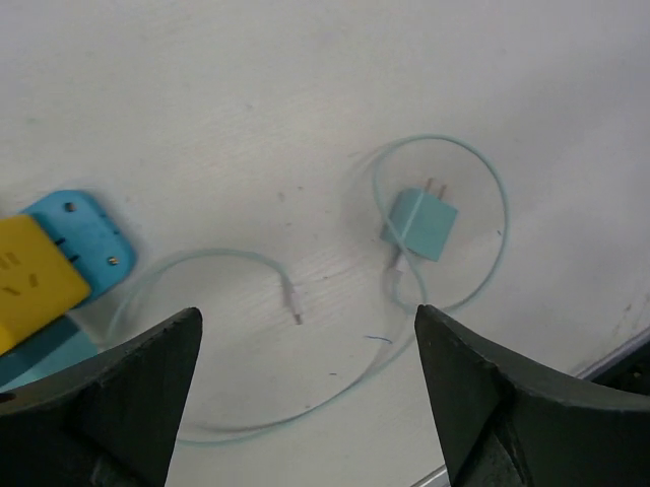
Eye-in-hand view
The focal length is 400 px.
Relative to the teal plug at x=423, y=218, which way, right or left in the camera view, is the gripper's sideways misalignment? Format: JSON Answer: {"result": "left"}
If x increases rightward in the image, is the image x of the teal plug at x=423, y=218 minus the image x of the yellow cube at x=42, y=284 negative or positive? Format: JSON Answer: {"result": "positive"}
